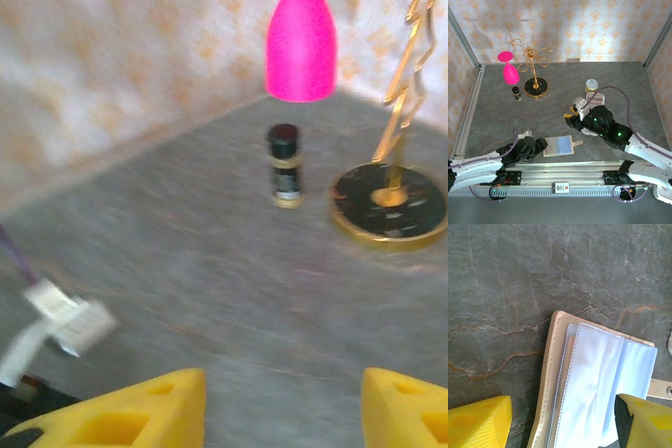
Prompt: Tell me whether the gold rack at (x=391, y=205) is left or right of the end effector.
Response: right

Prompt: Determine the axial distance between the fingertips and the gold rack at (x=391, y=205). In centimetres, please.
Response: 38.8

Prompt: how far forward must the claw go to be level with the small dark bottle at (x=283, y=167)
In centimetres, please.
Response: 39.7

Prompt: Sighting down the gripper, is the small dark bottle at (x=283, y=167) within 3.8 cm of that line? (yes/no)
Response: no

